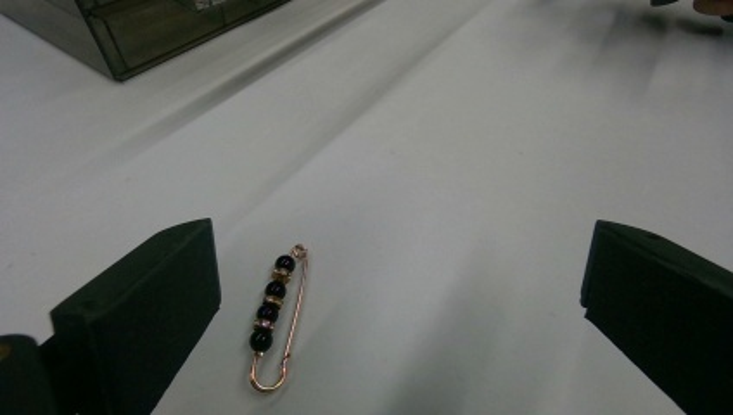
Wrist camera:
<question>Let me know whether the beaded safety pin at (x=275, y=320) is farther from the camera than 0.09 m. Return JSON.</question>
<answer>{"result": true}</answer>
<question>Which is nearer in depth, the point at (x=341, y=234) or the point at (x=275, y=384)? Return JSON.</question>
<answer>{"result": "point at (x=275, y=384)"}</answer>
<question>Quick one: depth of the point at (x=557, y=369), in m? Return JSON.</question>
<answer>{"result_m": 0.133}</answer>
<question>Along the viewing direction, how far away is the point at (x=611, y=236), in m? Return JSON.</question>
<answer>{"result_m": 0.078}</answer>
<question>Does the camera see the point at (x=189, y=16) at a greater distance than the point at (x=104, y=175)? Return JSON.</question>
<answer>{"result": true}</answer>
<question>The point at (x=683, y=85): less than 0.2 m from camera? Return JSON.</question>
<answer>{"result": false}</answer>
